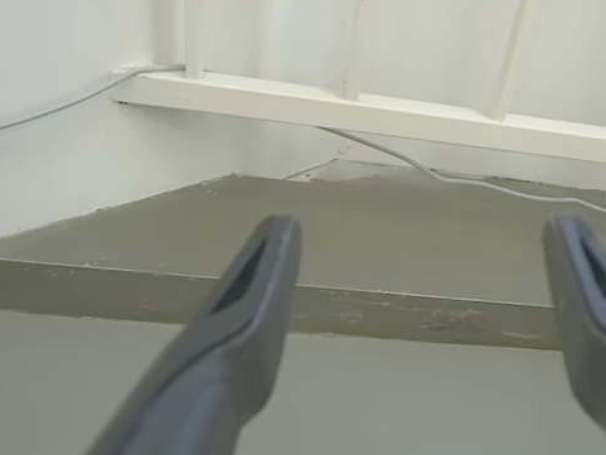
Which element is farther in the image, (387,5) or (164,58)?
(387,5)

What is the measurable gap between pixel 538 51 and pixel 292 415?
66.3 centimetres

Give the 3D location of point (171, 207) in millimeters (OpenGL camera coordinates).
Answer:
(-171, 28, -847)

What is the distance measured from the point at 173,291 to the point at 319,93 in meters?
0.29

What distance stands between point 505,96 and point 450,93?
0.26 m

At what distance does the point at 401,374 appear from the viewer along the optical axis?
0.72 meters

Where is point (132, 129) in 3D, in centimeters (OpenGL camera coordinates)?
(-20.7, 12.2, -78.8)

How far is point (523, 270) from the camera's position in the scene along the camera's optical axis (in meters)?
0.79

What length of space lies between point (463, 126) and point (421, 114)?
0.180 ft

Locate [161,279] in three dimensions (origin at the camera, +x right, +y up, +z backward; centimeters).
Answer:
(-15.8, -5.8, -73.3)

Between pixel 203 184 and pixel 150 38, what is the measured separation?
231mm

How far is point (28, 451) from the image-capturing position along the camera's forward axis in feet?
2.04

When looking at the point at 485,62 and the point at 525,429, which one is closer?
the point at 525,429

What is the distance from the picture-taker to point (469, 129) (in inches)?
29.17

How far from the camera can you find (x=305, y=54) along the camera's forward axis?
907 mm

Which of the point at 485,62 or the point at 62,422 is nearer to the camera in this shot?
the point at 62,422

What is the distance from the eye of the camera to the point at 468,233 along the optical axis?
85.0 cm

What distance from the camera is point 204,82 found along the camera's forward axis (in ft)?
2.44

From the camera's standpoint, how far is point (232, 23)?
79.5 cm

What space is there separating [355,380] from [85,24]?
19.27 inches

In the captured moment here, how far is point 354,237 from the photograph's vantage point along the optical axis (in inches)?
32.35
